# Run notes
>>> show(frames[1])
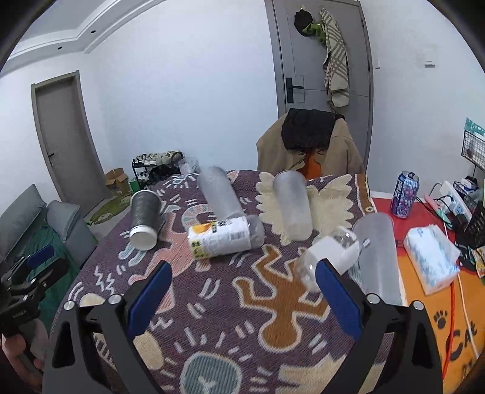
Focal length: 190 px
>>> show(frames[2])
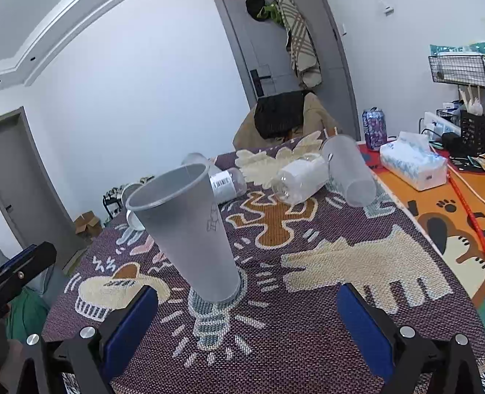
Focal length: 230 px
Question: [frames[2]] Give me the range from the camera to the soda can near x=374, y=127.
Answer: about 0.494 meters

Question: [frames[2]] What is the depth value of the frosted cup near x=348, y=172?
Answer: about 0.332 meters

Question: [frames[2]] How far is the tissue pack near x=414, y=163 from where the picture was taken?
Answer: about 0.314 meters

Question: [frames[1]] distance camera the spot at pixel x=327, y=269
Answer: about 0.095 meters

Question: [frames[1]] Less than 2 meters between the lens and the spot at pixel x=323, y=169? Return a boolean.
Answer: true

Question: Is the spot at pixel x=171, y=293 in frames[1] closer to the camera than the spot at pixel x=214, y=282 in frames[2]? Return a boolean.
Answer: false

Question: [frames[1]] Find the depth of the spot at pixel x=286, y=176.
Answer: about 0.414 meters

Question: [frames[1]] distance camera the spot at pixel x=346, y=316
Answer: about 0.067 meters

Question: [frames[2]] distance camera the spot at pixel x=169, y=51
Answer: about 1.559 meters

